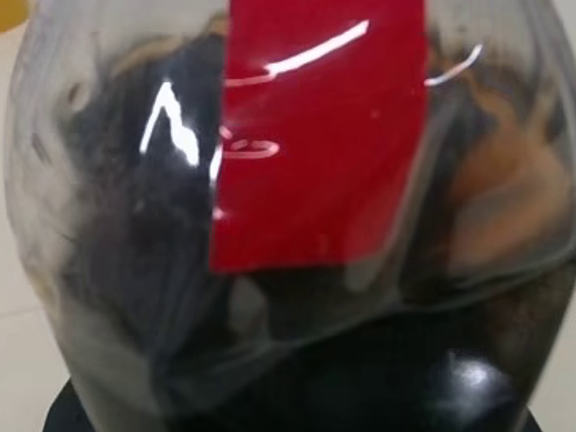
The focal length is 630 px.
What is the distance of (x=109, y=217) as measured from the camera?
0.118 m

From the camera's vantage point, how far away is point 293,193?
81 millimetres

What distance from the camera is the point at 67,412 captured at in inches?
2.73

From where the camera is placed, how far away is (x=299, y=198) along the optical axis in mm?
81
